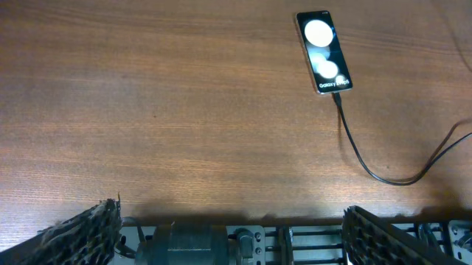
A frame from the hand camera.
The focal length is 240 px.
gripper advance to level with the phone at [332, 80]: 36.0 centimeters
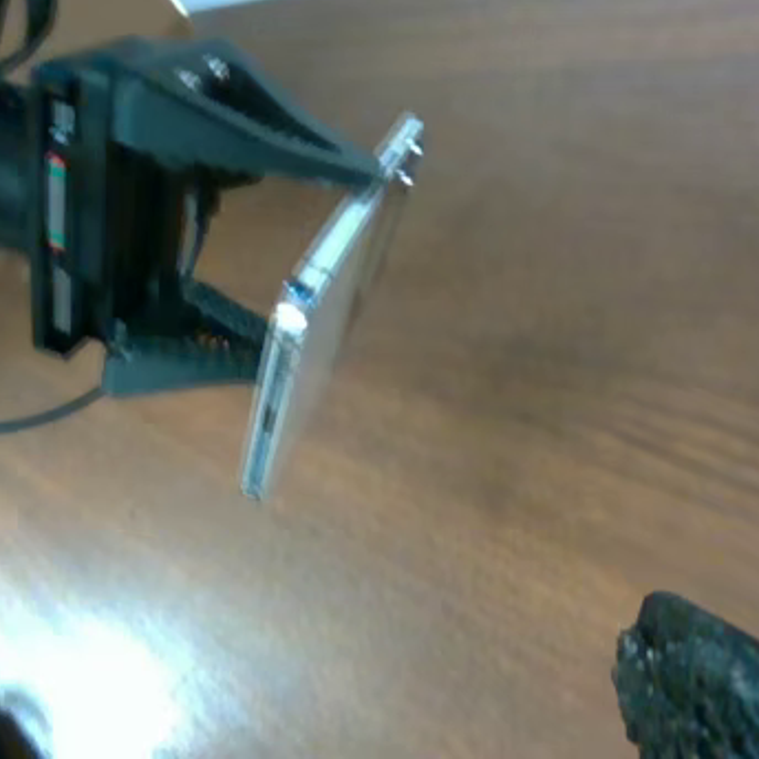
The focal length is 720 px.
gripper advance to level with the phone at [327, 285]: 9.6 centimeters
